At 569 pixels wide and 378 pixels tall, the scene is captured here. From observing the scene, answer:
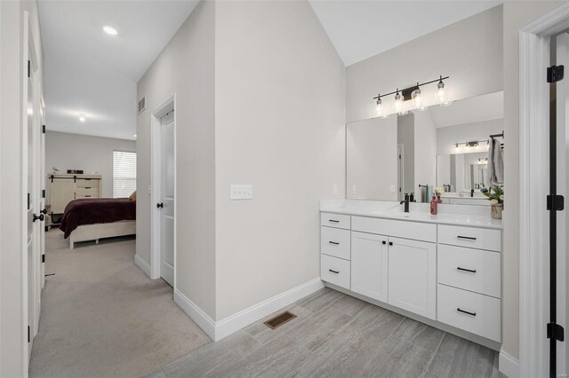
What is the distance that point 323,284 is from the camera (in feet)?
9.22

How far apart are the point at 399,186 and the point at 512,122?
1236 mm

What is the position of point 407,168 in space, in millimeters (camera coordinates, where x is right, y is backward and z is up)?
(1315, -2662, 223)

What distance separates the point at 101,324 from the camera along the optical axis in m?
2.10

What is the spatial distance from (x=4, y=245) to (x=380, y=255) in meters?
2.48

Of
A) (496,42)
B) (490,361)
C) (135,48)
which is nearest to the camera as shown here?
(490,361)

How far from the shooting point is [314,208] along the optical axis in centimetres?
275

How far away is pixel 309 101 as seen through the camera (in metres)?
2.67

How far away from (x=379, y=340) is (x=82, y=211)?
5.28 m

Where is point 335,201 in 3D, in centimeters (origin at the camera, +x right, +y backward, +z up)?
(62, -302, -16)

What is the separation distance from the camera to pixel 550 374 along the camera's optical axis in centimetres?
148

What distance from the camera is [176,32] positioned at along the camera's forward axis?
258 centimetres

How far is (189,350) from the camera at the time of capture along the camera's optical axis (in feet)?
5.80

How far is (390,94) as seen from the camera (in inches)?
110

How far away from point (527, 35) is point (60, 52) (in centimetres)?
445

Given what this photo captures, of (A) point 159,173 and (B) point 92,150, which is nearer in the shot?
(A) point 159,173

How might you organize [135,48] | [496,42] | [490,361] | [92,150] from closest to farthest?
[490,361], [496,42], [135,48], [92,150]

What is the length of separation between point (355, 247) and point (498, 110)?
172 centimetres

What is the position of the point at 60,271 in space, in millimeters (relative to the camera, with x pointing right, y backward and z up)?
(-3014, -3359, -1109)

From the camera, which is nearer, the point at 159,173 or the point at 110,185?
the point at 159,173

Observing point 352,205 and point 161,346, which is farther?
point 352,205

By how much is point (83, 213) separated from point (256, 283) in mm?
4273

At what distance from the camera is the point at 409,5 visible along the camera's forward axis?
7.85ft
